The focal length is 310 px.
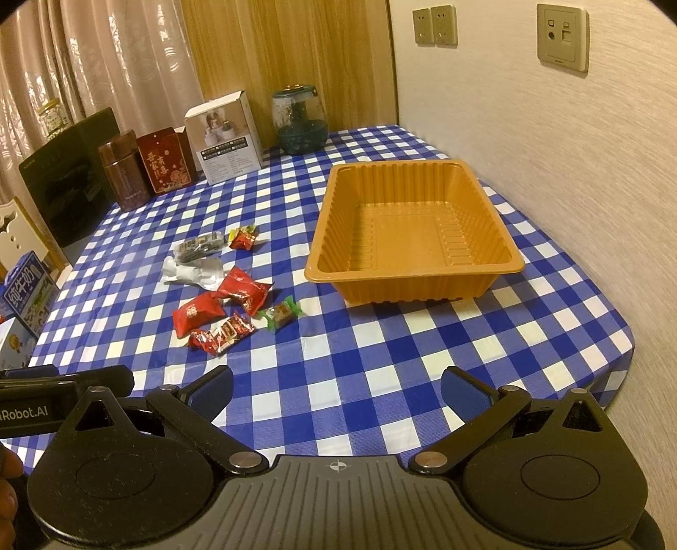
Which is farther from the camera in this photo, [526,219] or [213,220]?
[213,220]

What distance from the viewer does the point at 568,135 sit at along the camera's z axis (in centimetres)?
28.3

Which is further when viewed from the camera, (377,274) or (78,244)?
(78,244)

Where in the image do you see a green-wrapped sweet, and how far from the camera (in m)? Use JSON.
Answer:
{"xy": [280, 315], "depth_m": 0.336}

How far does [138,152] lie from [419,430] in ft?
2.67

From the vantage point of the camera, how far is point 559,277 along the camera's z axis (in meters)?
0.33

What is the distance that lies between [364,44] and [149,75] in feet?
3.95

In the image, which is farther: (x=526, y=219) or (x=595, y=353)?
(x=526, y=219)

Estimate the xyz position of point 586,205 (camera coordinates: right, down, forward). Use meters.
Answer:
(0.314, -0.109, 0.295)

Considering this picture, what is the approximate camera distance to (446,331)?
1.000ft

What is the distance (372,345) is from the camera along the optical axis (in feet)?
1.01

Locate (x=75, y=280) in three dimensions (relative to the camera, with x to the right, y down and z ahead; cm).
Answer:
(-53.2, -2.4, 48.2)

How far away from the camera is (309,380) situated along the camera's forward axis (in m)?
0.29

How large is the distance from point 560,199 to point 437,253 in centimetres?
19.9

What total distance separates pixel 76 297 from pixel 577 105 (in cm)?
83.6

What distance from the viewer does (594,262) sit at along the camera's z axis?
305mm

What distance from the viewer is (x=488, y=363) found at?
27.0 cm

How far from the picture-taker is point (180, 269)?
42.2 cm
